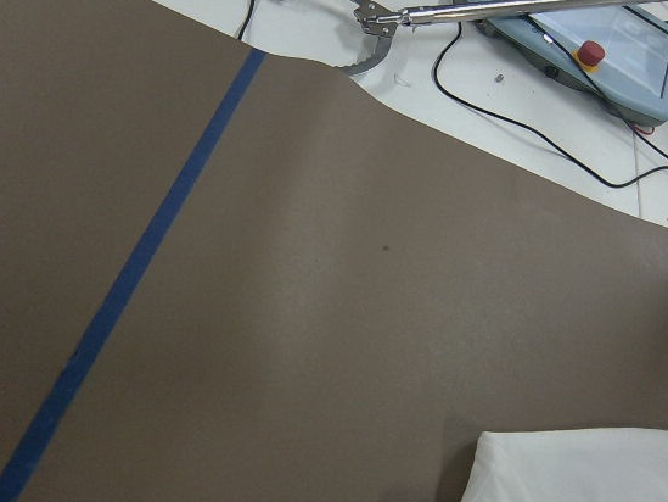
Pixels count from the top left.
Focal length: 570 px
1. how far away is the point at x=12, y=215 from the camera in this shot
Estimated at 277 millimeters.
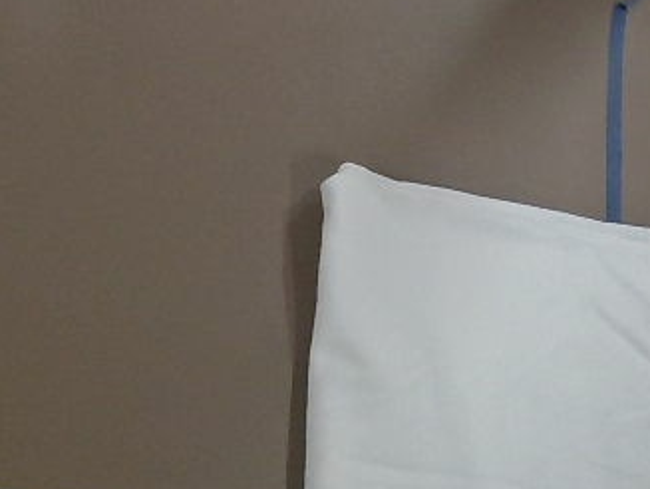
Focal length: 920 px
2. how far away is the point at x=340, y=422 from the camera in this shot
Estimated at 412 millimeters.
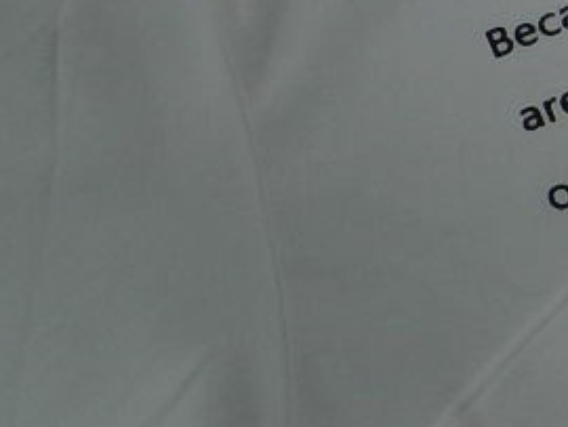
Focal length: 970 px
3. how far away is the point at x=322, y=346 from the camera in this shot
Estimated at 290 millimeters.
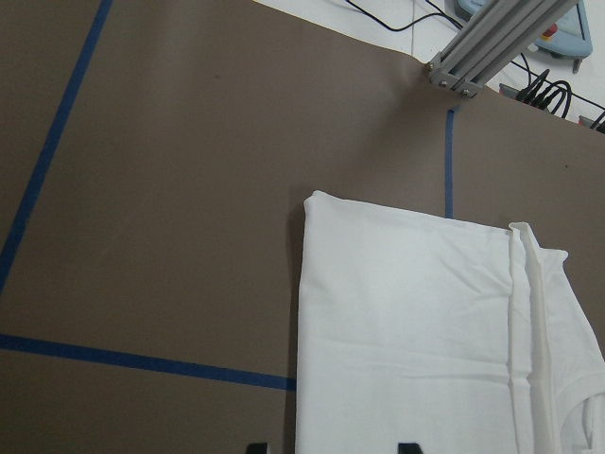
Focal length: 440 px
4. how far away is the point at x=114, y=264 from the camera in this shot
Estimated at 358 millimeters.
